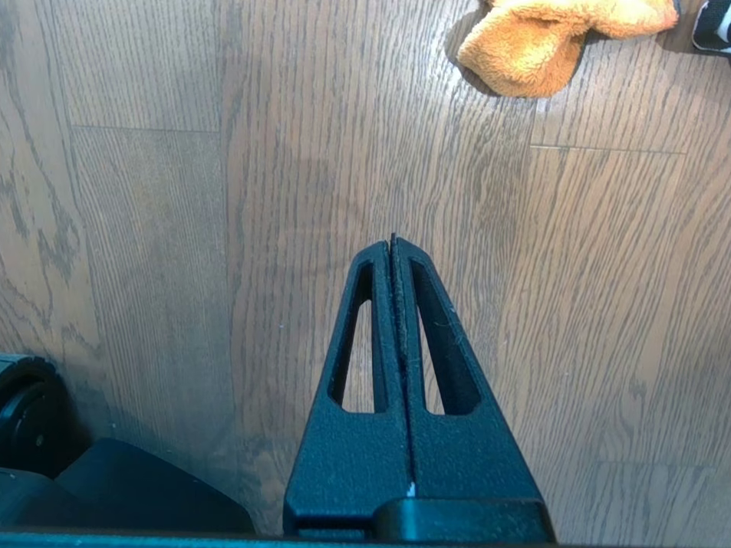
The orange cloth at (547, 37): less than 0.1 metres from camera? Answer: No
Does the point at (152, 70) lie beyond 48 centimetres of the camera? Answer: No
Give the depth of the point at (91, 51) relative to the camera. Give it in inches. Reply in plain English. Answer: Measured from the camera, the point at (91, 51) is 14.8 inches away.
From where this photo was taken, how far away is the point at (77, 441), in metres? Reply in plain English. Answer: Looking through the camera, the point at (77, 441) is about 0.511 metres away.
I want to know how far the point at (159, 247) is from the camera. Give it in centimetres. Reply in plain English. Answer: From the lens, the point at (159, 247) is about 43.2 centimetres away.
